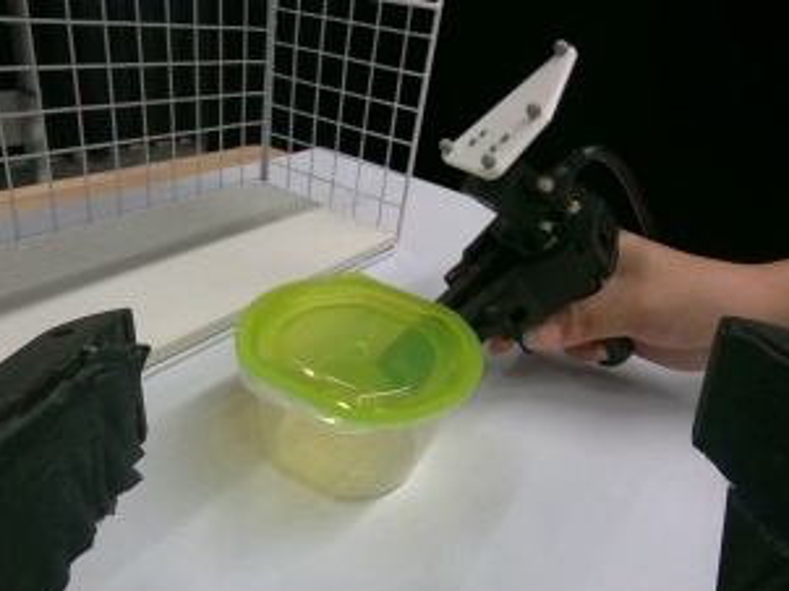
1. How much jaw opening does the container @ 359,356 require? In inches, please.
I'd say 3.7 in.
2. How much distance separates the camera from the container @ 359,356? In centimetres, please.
That's 25.9 cm.
